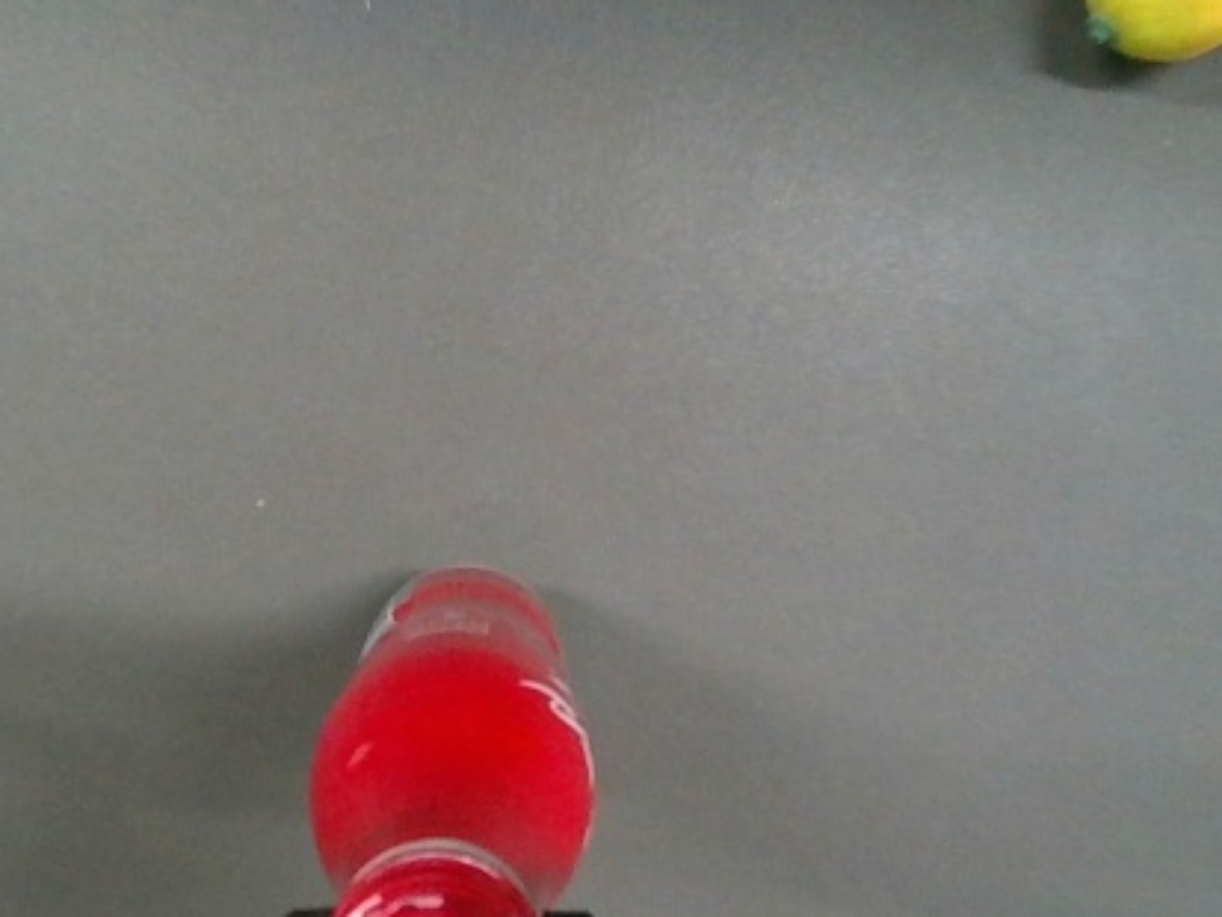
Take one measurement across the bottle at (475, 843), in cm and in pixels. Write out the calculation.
Actual size ≈ 4.2 cm
Edges: (318, 843), (584, 843)
Size in pixels = 584 − 318 = 266 px
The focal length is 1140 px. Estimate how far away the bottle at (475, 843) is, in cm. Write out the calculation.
Depth = focal length × actual size / size in pixels = 1140 × 4.2 / 266 = 18.0 cm
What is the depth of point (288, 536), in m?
0.337
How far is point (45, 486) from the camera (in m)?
0.334
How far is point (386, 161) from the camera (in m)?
0.323
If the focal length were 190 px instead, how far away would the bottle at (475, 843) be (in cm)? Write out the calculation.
Depth = focal length × actual size / size in pixels = 190 × 4.2 / 266 = 3.0 cm
